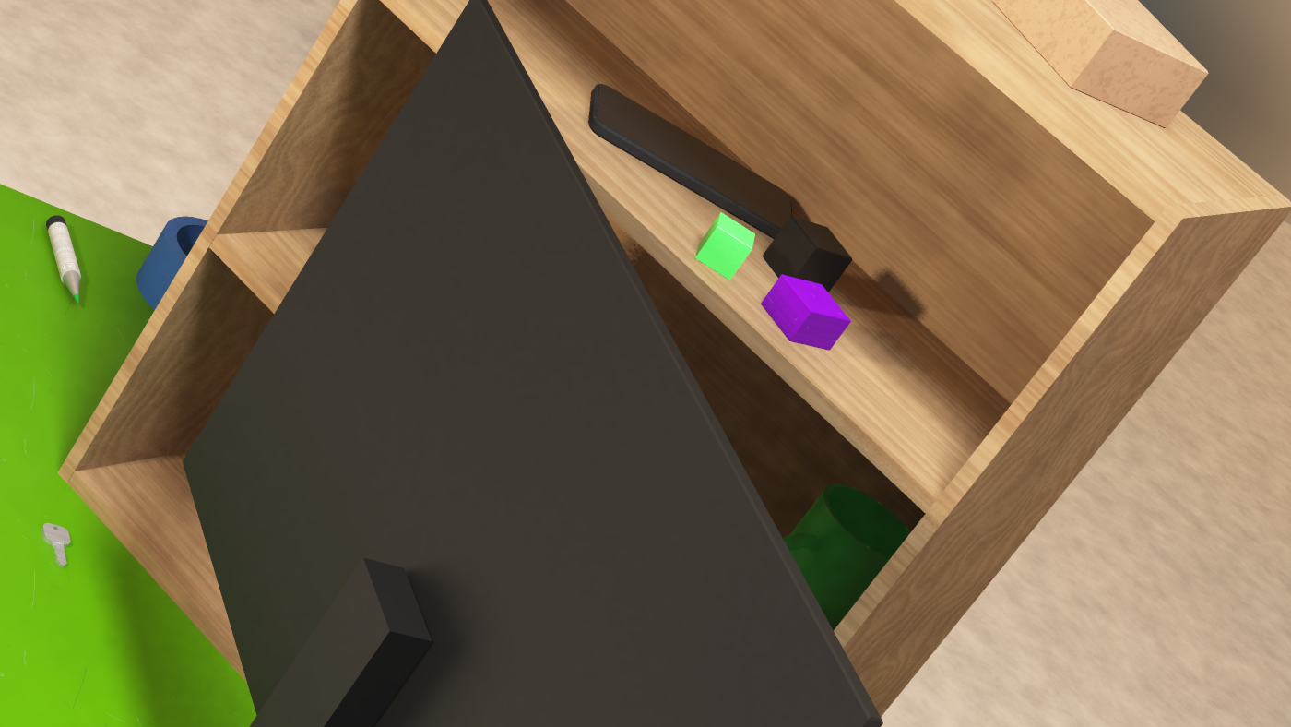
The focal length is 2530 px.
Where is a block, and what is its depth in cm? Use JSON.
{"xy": [725, 246], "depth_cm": 146.0}
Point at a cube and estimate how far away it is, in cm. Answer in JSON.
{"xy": [807, 253], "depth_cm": 150.1}
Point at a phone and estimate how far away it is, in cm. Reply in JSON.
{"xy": [688, 160], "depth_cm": 156.6}
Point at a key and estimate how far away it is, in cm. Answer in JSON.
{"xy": [57, 541], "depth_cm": 164.4}
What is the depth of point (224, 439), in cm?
151.2
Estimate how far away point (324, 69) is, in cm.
157.9
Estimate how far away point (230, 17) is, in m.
4.18
